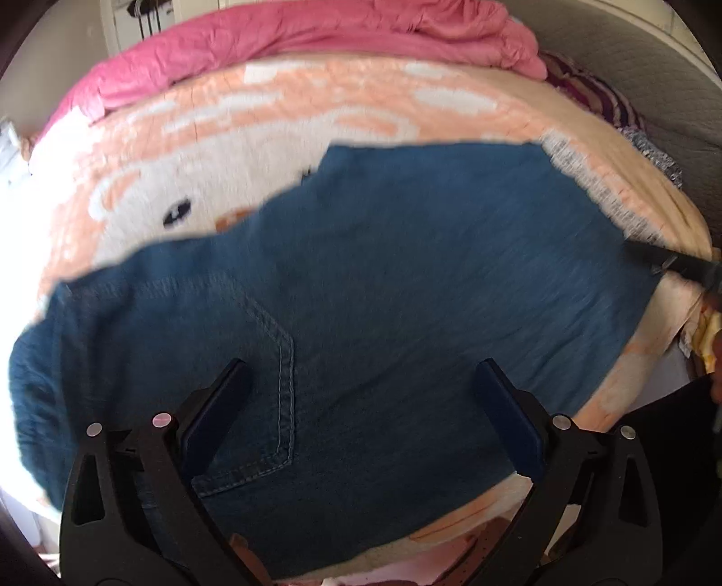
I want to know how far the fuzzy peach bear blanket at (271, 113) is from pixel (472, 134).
9.3 inches
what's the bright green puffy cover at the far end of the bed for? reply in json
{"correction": "the puffy cover at the far end is pink, not green", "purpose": "probably bedding for warmth"}
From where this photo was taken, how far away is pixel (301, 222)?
5.9 inches
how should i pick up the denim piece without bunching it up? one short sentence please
grip it by two edges and lift slowly so it stays flat.
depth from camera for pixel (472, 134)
10.4 inches
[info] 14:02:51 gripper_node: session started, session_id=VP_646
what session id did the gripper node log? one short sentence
the gripper node logged session id VP_646.
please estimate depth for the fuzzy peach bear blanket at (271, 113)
10.7 inches
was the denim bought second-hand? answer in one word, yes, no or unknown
unknown
